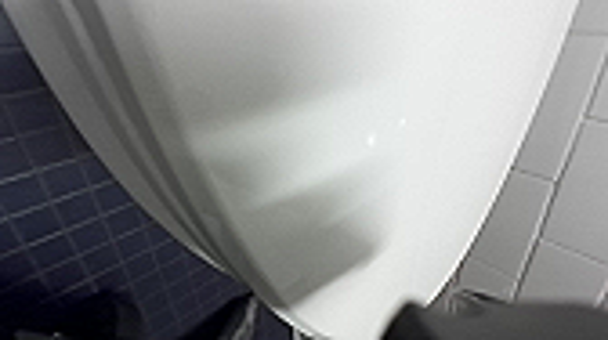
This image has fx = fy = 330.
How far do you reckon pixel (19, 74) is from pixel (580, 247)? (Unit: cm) 69.6 centimetres
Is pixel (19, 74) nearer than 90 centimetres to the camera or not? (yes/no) yes
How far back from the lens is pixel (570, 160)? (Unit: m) 0.352 metres
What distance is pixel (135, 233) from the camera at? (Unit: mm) 564 millimetres
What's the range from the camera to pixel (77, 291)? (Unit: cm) 52.7 centimetres
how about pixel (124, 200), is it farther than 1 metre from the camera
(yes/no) no
